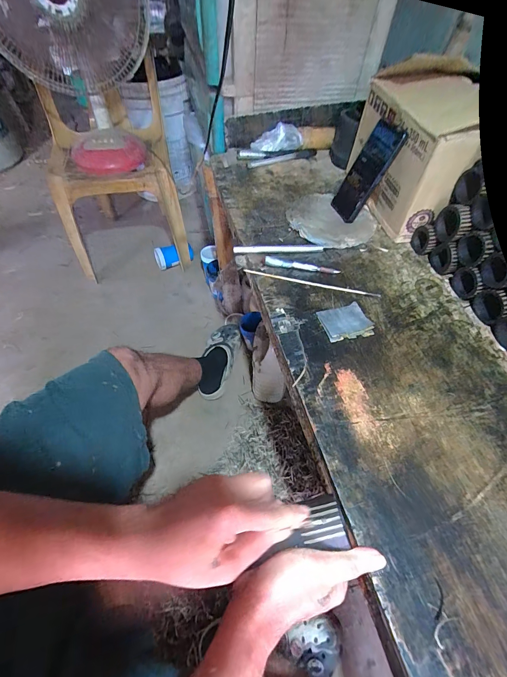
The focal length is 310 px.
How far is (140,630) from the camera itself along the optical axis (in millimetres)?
331

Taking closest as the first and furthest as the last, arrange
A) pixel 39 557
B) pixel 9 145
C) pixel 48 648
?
1. pixel 39 557
2. pixel 48 648
3. pixel 9 145

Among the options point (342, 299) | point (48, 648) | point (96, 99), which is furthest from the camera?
point (96, 99)

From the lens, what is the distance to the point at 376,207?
2.076 feet

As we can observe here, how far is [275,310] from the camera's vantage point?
481mm

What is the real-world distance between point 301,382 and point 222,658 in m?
0.268

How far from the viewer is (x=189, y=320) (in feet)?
3.821

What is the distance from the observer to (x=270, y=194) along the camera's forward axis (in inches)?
26.46

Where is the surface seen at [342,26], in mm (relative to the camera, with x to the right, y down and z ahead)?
(192, -668, 666)

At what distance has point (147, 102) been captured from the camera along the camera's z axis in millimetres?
1194

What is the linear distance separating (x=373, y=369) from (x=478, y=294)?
219 millimetres

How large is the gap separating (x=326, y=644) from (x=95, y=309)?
118.5 cm

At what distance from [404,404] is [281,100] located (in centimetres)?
74.4

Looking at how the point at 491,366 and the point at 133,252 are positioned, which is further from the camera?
the point at 133,252

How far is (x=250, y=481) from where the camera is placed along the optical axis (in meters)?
0.288

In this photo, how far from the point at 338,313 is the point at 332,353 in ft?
0.236

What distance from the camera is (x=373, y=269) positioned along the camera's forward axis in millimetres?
543

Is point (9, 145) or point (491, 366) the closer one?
point (491, 366)

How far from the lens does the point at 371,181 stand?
0.557 metres

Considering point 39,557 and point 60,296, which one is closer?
point 39,557

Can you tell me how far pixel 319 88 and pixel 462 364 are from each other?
707 millimetres

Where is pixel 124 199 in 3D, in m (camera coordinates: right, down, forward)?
(-0.608, -0.658, 1.468)

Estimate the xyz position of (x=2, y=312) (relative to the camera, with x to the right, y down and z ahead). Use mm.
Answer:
(-932, -98, 1156)
